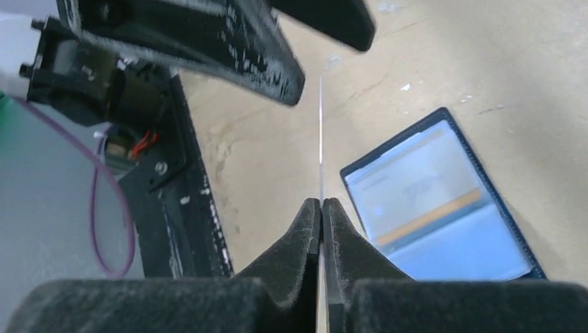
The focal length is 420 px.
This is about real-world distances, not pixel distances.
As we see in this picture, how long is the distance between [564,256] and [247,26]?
0.808 ft

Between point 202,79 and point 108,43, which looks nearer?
point 108,43

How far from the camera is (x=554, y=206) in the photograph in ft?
0.86

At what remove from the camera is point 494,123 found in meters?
0.30

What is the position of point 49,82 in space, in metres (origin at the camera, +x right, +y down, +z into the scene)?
(-0.219, -0.076, 0.391)

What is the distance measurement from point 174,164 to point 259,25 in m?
0.37

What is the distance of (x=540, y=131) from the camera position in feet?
0.92

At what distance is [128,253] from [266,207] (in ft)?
0.64

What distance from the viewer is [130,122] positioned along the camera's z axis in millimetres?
489

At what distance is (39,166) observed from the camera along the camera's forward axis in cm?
65.5

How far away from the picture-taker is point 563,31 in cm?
28.6

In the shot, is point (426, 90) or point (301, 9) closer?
point (301, 9)

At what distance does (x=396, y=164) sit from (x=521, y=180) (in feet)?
0.30

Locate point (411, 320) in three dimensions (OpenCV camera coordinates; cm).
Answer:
(0.9, 1.2, 3.1)

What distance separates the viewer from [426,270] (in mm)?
288

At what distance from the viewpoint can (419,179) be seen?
1.026 feet

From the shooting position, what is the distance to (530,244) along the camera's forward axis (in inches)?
10.49

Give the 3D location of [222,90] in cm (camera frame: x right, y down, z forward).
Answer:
(-7.9, -8.5, 47.9)

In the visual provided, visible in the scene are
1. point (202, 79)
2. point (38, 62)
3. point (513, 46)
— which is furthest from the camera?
point (202, 79)

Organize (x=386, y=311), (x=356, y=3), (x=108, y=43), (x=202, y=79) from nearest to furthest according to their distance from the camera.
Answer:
1. (x=386, y=311)
2. (x=108, y=43)
3. (x=356, y=3)
4. (x=202, y=79)

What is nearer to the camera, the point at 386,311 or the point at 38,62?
the point at 386,311

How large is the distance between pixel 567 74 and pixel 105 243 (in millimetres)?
510

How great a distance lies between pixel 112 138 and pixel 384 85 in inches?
14.26
